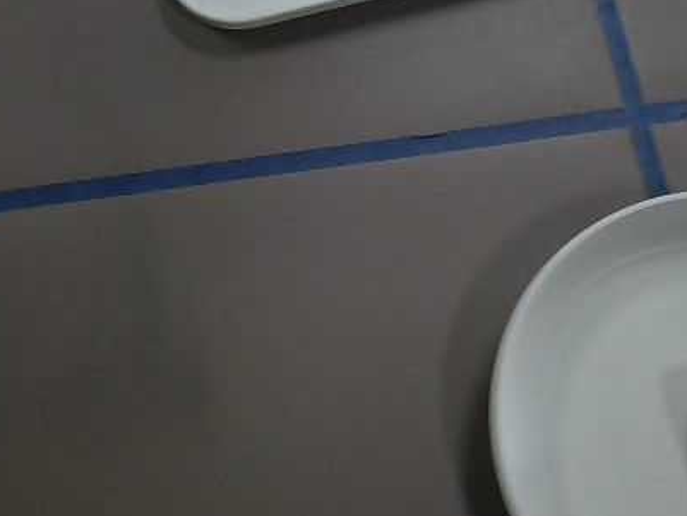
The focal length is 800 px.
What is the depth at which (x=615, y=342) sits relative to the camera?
350 millimetres

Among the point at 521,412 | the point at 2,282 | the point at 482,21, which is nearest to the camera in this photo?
the point at 521,412

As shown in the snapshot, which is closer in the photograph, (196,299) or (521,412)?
(521,412)

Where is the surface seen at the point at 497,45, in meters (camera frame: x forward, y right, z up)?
(0.386, 0.073, 0.101)

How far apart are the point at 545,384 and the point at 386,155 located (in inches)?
4.90

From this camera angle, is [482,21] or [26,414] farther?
[482,21]

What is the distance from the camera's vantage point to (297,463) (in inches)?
13.30

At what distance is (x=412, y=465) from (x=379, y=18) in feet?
0.688

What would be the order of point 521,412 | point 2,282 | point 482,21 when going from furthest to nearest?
point 482,21, point 2,282, point 521,412

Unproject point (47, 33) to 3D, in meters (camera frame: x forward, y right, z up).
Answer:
(0.381, -0.143, 0.108)

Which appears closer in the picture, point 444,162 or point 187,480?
point 187,480

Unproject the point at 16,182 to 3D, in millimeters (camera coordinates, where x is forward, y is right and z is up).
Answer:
(363, -151, 35)

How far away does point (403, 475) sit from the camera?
0.338 m

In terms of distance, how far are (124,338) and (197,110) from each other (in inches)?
4.39

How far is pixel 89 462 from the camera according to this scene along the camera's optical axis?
0.335 meters

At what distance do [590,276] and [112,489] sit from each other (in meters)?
0.223

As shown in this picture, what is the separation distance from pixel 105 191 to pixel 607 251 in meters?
0.224

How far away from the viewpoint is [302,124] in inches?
14.69

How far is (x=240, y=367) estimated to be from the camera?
346mm

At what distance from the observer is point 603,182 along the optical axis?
1.217 feet

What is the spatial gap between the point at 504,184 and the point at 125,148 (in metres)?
0.176

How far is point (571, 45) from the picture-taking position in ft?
1.269

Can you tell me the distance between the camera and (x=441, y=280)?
0.358 m
